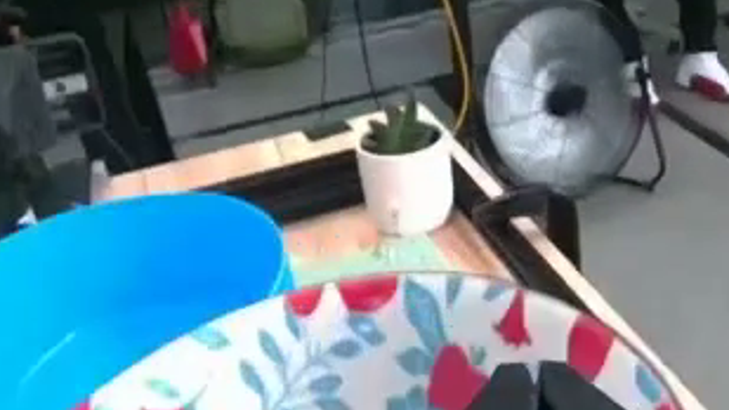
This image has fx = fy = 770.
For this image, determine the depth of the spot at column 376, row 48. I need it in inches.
From the viewpoint of this photo, the spot at column 376, row 48 is 147.5 in away.
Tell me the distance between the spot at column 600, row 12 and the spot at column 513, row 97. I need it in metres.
Measured point to point, the spot at column 600, row 12 and the spot at column 513, row 97 are 0.348 m apart.
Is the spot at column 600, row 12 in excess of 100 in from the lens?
nope
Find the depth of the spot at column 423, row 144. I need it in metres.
The spot at column 423, row 144 lies at roughly 0.623 m from the camera.
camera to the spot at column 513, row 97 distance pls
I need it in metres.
The estimated depth of the spot at column 513, row 97 from the camera is 2.105 m.
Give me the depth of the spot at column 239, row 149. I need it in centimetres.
The estimated depth of the spot at column 239, row 149 from the camera is 83.8 cm.
